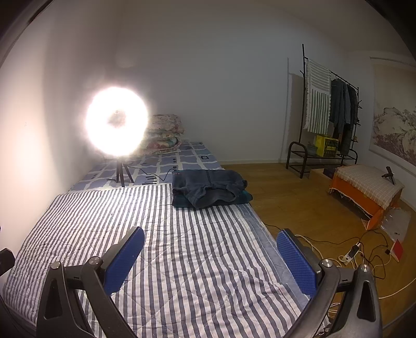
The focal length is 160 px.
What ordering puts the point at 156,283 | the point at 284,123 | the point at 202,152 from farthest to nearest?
the point at 284,123, the point at 202,152, the point at 156,283

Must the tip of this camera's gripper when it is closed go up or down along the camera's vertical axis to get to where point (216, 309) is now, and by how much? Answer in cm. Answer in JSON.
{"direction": "down", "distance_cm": 26.5}

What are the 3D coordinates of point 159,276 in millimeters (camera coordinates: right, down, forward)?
(-130, 260, 358)

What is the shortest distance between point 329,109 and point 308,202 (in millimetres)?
1506

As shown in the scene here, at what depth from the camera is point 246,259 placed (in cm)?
41.2

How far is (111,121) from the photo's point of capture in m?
0.695

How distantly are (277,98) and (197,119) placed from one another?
1.214 metres

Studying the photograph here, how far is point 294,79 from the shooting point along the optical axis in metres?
1.847

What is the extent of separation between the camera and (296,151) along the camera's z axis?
2.054 meters

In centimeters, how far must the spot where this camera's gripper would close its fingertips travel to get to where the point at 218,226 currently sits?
44.9

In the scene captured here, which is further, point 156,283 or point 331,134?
point 331,134

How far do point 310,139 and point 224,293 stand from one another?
239.9 centimetres

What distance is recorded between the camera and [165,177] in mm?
968

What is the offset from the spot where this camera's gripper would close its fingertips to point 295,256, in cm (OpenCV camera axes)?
(5.0, 0.9, -5.2)

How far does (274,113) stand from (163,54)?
5.532 ft

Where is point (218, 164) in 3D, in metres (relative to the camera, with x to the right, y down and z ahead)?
(0.074, -0.104, 1.188)

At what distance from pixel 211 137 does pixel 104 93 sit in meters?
1.514

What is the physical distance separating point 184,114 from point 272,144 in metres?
1.339

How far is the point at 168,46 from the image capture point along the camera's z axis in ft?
4.485

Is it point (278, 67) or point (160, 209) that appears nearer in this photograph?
point (160, 209)

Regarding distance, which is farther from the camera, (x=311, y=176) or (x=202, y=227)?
(x=311, y=176)

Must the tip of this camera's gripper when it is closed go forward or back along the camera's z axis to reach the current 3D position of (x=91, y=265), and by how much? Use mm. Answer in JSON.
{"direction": "back", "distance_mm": 75}

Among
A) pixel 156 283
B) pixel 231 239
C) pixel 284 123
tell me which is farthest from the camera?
pixel 284 123

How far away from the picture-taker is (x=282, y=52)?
163.5 cm

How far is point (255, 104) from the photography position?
1943mm

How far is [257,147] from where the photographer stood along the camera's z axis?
86.91 inches

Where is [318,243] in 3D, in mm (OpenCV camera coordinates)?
(746, 435, 827)
